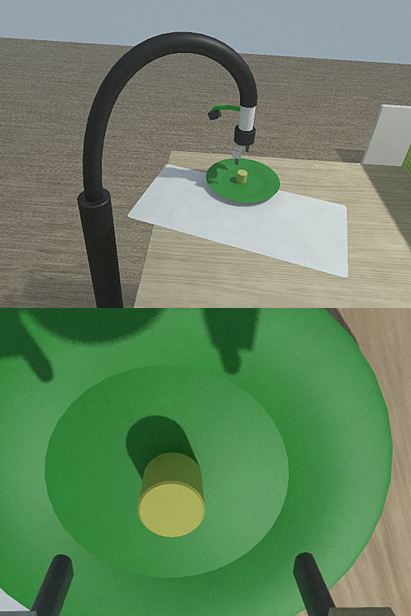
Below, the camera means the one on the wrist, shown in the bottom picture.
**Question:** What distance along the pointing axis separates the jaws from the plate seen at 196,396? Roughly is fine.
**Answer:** 0.08m

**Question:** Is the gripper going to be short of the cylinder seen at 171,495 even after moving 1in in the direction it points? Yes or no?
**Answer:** yes

